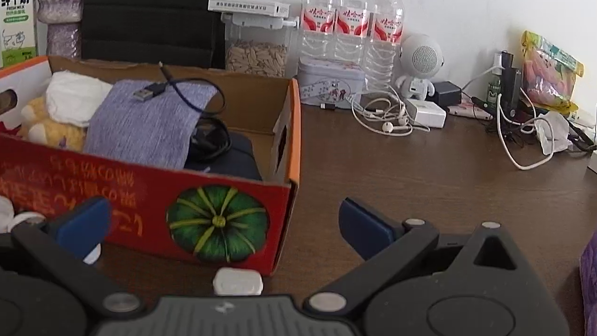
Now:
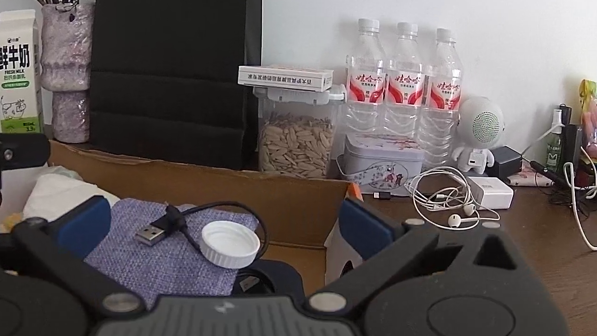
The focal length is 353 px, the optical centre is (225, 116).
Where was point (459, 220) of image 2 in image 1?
[392, 127]
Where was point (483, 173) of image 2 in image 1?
[423, 100]
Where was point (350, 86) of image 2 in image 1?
[304, 17]
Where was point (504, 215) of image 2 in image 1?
[437, 133]
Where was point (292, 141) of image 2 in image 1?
[252, 59]
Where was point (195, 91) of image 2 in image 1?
[172, 18]
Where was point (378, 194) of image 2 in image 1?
[324, 105]
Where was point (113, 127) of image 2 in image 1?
[102, 52]
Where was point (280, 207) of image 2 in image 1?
[237, 98]
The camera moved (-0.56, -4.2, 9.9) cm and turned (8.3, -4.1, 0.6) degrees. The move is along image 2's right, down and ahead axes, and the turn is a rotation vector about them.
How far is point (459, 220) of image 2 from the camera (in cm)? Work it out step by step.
Match in image 1: (392, 127)
Lens distortion: too large to triangulate
Depth ~ 31.5 cm
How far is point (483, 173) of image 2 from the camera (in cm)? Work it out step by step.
Match in image 1: (423, 100)
Lens distortion: too large to triangulate
Depth ~ 44.3 cm
